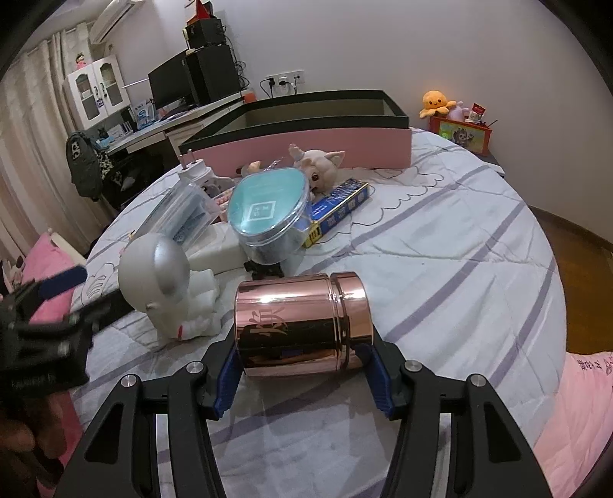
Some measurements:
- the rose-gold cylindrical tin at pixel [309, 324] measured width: 5 centimeters.
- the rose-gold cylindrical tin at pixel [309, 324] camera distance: 9 centimeters.
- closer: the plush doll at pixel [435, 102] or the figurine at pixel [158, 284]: The figurine.
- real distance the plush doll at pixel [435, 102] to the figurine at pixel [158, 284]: 127 centimeters.
